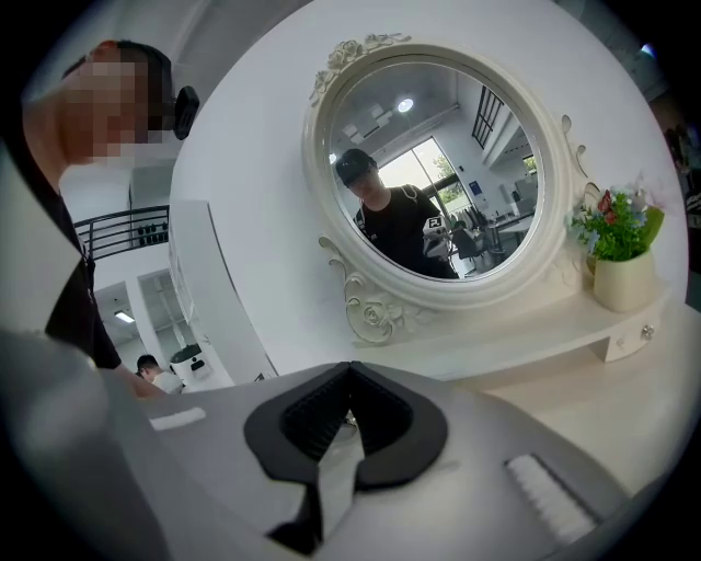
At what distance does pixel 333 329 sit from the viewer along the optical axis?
20.57 inches

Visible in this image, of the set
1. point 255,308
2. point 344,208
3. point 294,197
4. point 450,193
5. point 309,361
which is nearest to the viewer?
point 450,193

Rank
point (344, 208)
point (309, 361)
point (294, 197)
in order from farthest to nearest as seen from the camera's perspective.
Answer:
point (309, 361), point (294, 197), point (344, 208)

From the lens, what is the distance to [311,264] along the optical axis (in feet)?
1.62

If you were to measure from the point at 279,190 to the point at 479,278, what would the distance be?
23.41 inches

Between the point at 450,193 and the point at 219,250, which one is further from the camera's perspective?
the point at 219,250

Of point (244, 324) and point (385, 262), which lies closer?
point (385, 262)

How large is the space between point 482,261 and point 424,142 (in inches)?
10.84

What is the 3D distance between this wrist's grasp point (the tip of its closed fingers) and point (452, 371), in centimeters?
29.8

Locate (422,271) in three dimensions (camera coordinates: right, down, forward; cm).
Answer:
(14.8, -1.7, 32.8)

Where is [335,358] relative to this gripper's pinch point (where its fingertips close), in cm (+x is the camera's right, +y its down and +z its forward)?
(-4.7, 23.1, 45.0)

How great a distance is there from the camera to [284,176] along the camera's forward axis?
1.480 feet

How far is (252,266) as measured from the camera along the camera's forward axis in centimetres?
68.3

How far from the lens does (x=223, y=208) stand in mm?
717

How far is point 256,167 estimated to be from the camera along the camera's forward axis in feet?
1.66

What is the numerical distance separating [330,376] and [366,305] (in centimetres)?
30.9

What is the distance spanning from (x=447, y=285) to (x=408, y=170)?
257mm

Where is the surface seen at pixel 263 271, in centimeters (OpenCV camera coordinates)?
(-36.3, -3.3, 64.2)

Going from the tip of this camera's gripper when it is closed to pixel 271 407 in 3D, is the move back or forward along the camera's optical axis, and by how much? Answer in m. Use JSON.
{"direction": "back", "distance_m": 0.054}

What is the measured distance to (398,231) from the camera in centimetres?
34.5

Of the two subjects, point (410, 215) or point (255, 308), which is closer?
point (410, 215)

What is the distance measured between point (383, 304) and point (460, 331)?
17.8cm

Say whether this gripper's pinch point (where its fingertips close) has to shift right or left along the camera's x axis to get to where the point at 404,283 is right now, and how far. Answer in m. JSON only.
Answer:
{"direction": "right", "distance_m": 0.116}

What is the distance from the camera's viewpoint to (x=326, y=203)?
1.211 feet

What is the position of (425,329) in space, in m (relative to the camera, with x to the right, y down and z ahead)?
(0.166, 0.111, 0.342)

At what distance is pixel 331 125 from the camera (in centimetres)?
33.1

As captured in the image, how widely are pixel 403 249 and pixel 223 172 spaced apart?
37.73 inches
